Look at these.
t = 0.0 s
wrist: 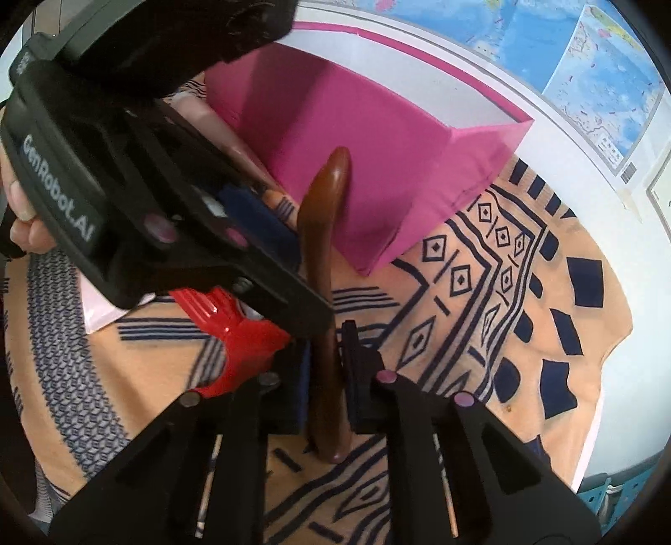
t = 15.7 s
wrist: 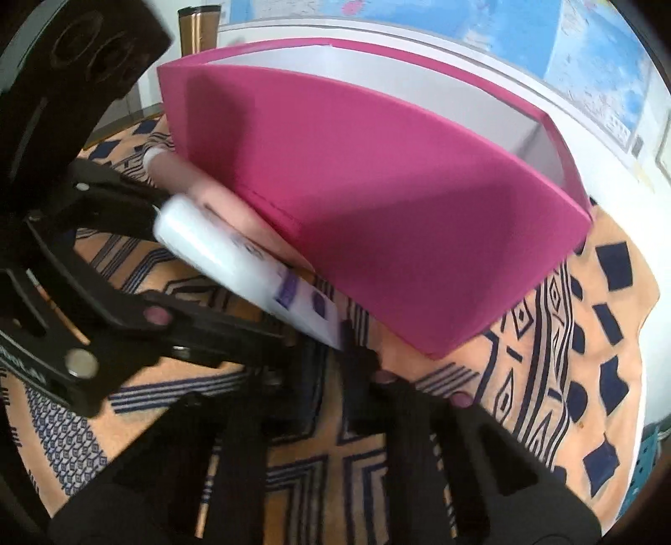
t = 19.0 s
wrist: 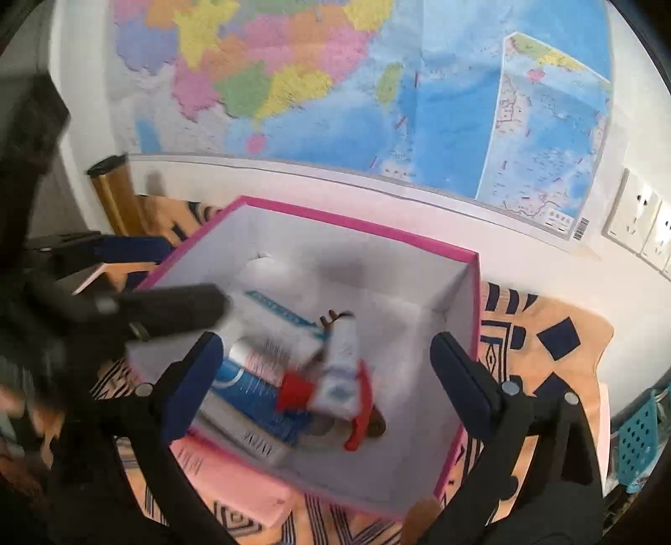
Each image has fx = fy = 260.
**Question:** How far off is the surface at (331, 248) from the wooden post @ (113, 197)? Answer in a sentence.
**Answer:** It's about 39.4 cm.

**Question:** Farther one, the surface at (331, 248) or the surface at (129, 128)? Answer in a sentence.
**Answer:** It would be the surface at (129, 128).

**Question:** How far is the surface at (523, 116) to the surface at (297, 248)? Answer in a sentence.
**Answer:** I'd say 30.9 cm.

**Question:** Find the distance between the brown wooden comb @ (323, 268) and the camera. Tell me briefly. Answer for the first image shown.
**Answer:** Somewhere near 11.5 cm.

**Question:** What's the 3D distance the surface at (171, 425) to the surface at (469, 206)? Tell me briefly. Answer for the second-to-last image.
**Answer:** Looks like 10.1 cm.

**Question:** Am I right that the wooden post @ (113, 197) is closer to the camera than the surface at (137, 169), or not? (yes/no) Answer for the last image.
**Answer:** Yes

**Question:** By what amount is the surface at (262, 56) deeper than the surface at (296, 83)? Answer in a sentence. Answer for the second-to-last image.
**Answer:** The gap is 14.3 cm.

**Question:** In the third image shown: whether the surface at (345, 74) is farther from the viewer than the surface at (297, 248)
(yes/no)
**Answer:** No

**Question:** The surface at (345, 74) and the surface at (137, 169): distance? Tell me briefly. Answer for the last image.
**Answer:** roughly 56.7 cm

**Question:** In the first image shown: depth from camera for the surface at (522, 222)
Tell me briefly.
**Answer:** Approximately 23.5 cm.

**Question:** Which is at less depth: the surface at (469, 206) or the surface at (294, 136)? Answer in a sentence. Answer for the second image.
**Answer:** The surface at (469, 206) is the nearer one.

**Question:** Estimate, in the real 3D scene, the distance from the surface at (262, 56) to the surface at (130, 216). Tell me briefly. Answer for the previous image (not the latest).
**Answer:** Approximately 24.5 cm.

